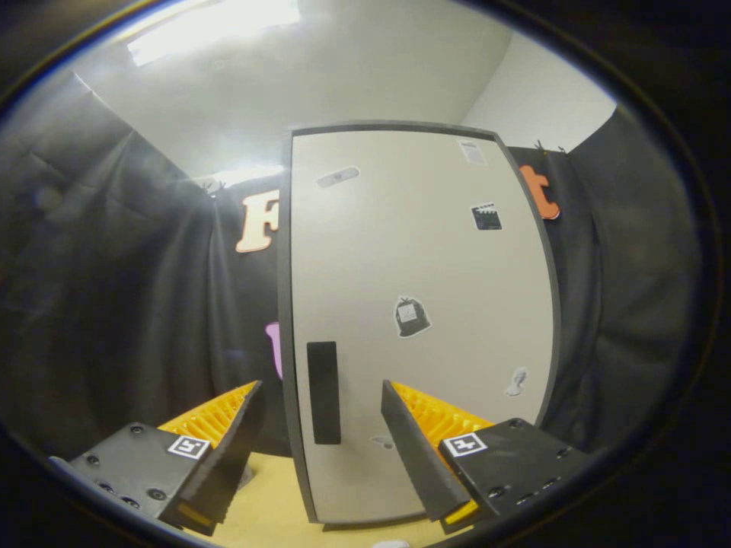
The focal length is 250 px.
the point at (231, 217) z distance from camera (m): 0.95
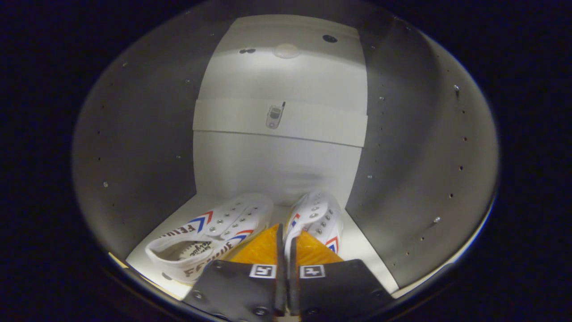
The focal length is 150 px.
the point at (309, 181) z distance from camera (m): 0.28
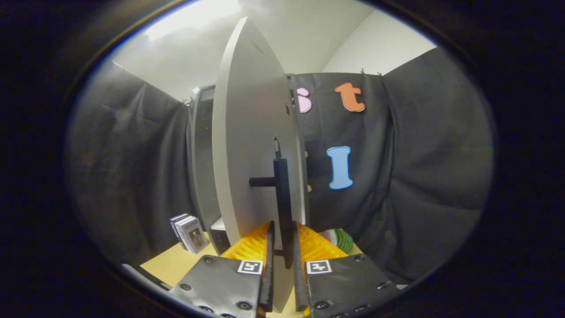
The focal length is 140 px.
the point at (197, 78) z distance from camera (m): 1.33
